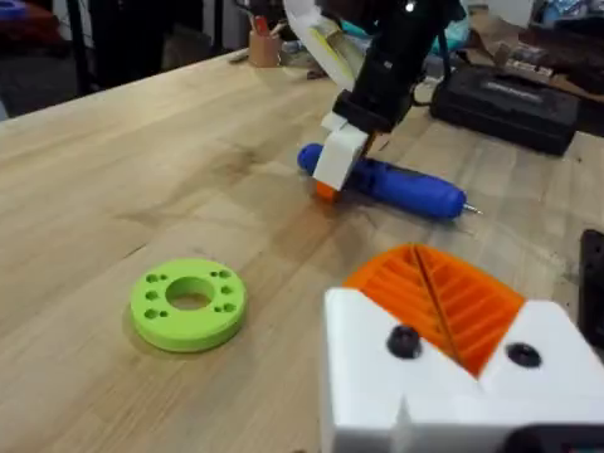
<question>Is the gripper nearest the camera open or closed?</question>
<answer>I can't tell from this view</answer>
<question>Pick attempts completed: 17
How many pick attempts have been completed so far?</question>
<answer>17 pick attempts</answer>
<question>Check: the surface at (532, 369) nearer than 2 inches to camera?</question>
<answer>No</answer>
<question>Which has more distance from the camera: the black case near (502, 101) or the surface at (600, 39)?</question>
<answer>The surface at (600, 39)</answer>
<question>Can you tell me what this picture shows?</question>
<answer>A robot gripper is holding a blue screwdriver-like tool over a wooden table, with a green ring-shaped part nearby and another white and orange gripper piece in the foreground.</answer>
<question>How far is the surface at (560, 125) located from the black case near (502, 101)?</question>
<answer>3.7 inches</answer>
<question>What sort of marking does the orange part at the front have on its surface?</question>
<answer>Slanted ridges or grooves</answer>
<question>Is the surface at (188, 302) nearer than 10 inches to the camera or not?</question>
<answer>No</answer>
